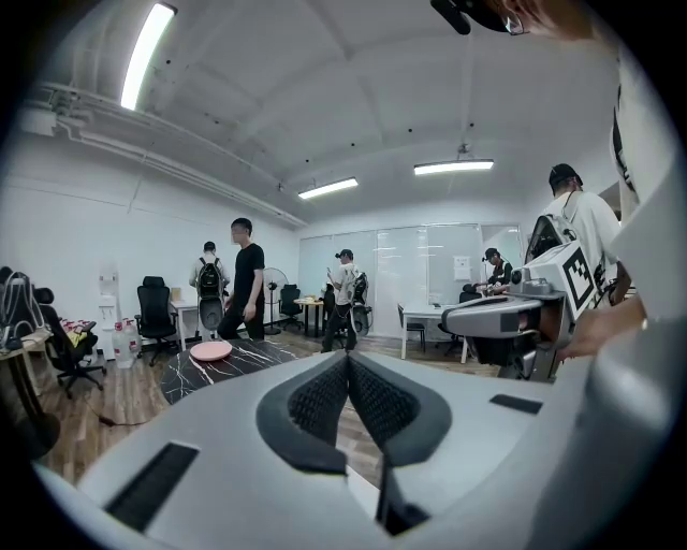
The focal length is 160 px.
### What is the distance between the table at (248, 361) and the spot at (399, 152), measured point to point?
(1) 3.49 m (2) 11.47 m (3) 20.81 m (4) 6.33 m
1

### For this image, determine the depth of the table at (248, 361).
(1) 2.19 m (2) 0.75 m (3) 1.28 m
2

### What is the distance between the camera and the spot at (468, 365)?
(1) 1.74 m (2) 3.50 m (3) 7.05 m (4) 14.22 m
1

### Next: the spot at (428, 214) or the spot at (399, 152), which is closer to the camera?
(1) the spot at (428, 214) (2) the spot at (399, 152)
2

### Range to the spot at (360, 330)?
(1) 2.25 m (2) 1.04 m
1

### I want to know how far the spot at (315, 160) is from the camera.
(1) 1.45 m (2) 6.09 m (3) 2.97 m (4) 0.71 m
3

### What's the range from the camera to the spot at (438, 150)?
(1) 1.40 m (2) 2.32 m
2

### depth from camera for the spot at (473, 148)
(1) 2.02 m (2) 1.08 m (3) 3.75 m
1

